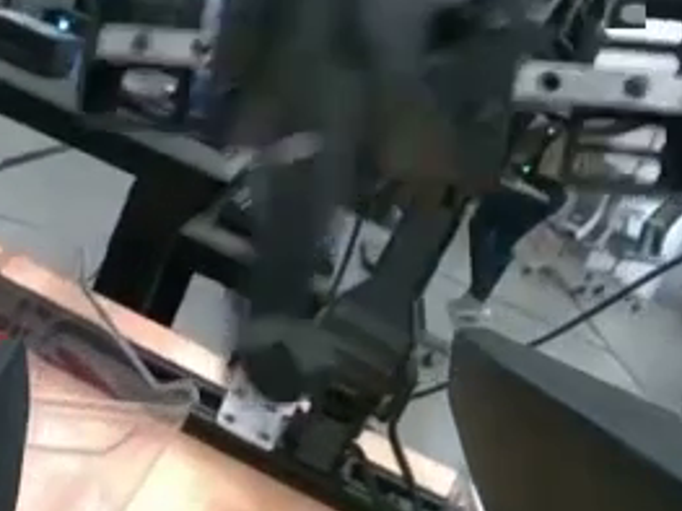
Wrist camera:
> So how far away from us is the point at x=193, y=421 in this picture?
682 mm
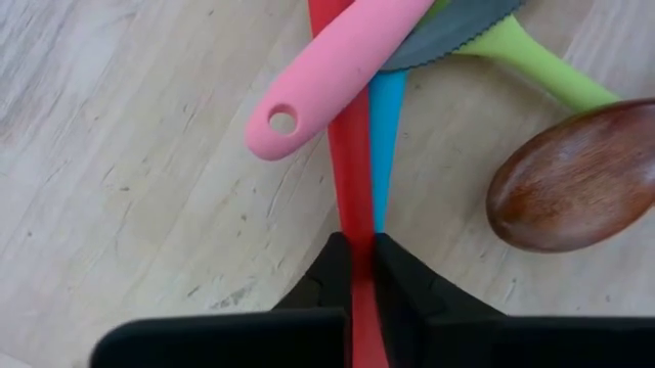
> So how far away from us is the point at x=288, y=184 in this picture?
120 mm
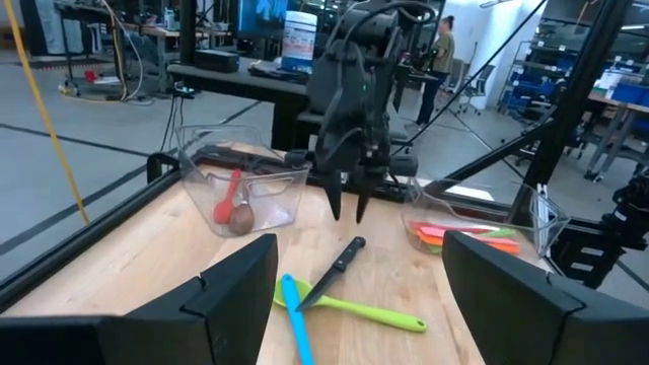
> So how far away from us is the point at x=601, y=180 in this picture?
3943 mm
